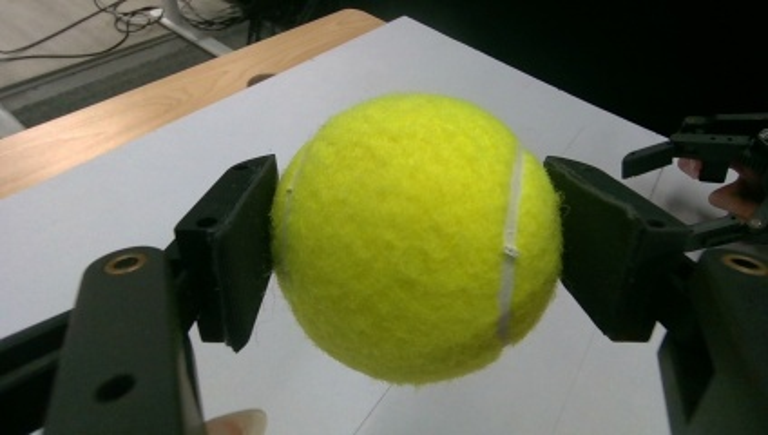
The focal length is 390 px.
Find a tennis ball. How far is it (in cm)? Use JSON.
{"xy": [417, 241], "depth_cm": 6.0}
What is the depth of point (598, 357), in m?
0.27
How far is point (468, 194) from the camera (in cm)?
6.1
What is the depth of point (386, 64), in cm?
49.2
